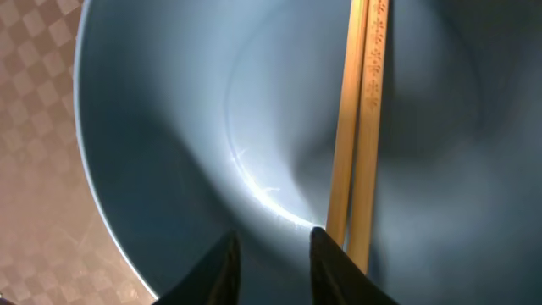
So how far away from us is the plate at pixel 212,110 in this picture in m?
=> 0.137
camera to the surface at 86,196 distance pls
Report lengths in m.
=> 0.161
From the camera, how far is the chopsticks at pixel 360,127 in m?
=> 0.112
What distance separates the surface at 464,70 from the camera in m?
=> 0.117
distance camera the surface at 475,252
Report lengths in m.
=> 0.115
